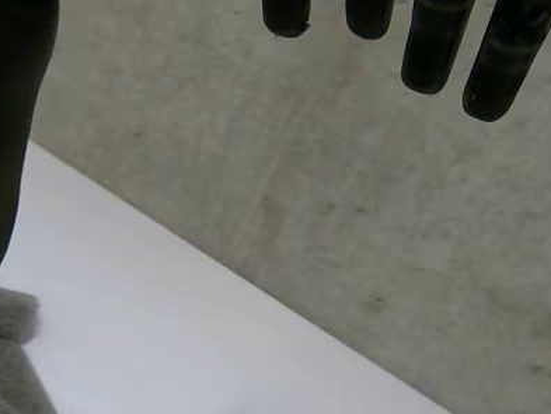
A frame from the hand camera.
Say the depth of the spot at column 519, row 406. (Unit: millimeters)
670 mm
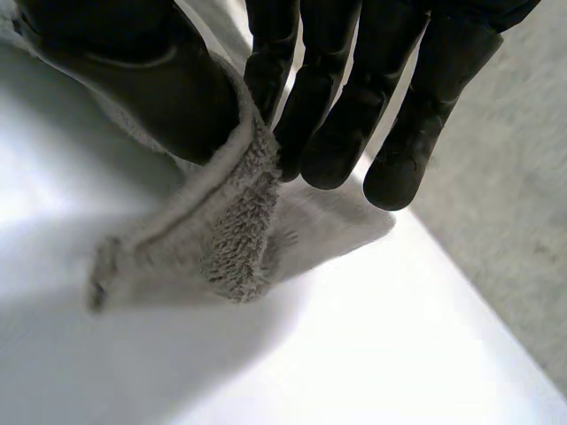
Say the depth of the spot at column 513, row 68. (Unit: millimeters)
500 mm
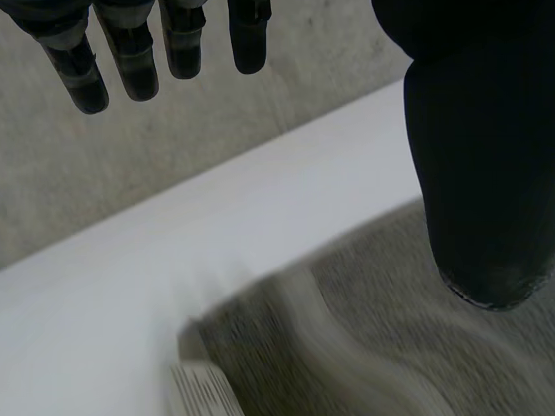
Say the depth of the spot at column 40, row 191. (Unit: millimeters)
576 mm
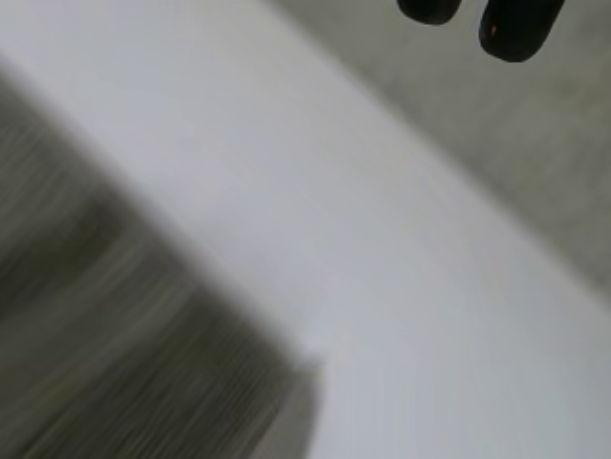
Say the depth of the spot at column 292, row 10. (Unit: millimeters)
661 mm
